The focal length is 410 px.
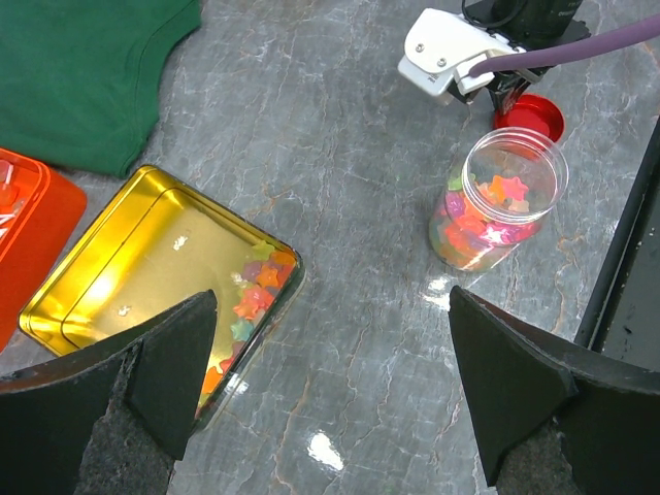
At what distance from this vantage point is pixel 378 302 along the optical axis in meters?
0.358

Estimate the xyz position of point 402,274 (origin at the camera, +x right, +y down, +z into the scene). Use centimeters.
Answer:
(6.0, 2.3, 36.4)

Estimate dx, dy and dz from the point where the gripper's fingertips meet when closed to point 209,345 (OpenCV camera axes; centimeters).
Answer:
(-4.3, 1.5, -0.8)

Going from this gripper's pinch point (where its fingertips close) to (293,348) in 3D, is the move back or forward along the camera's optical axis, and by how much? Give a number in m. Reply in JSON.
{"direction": "forward", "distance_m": 0.202}

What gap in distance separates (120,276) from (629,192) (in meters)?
0.484

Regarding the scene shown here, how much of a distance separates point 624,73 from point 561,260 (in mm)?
221

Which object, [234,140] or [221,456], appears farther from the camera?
[234,140]

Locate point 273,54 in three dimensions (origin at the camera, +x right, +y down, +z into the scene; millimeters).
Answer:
(-69, -216, 445)

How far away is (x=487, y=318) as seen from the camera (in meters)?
0.112

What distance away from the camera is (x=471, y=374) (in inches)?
4.89

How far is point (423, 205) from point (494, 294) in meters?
0.103

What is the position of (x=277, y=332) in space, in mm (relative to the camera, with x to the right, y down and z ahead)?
(-51, 73, 355)

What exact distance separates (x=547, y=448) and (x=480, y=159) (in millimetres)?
224

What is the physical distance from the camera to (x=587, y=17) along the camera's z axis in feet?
1.434

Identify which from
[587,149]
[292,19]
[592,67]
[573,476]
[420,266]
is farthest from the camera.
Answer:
[292,19]

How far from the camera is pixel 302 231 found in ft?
1.253

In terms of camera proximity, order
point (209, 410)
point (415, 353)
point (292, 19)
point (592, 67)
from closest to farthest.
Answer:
point (209, 410)
point (415, 353)
point (592, 67)
point (292, 19)

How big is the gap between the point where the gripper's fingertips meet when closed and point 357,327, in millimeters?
211

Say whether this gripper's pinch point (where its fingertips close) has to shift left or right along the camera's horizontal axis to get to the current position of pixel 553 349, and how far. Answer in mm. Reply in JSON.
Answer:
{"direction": "right", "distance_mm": 50}

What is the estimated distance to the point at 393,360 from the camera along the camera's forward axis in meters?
0.343

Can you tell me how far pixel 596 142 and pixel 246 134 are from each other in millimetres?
348

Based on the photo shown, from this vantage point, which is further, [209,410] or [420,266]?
[420,266]

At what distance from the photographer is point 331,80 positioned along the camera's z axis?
431 millimetres

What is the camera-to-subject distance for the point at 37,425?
0.061 metres

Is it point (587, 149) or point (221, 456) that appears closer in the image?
point (221, 456)

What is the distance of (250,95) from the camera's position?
431 millimetres

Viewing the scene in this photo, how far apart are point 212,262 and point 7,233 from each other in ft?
0.547
